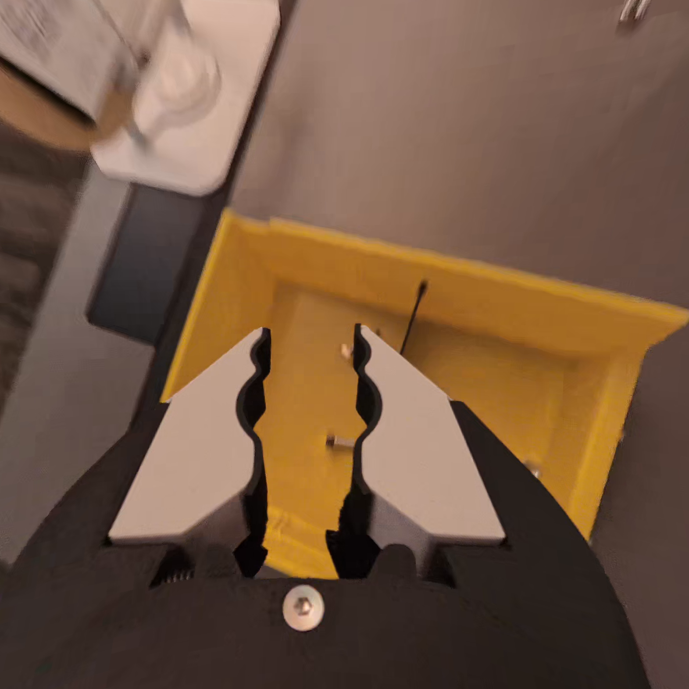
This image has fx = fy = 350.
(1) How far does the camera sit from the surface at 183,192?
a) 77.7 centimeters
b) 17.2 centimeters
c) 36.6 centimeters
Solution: c
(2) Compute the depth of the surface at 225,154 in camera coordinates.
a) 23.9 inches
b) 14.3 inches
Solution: b
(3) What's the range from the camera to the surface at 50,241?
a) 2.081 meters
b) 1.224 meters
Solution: b
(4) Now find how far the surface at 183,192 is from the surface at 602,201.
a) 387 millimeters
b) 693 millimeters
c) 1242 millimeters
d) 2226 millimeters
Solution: a
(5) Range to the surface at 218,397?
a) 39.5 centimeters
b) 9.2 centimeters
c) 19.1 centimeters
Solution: b
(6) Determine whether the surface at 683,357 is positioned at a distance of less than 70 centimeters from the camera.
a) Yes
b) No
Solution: a
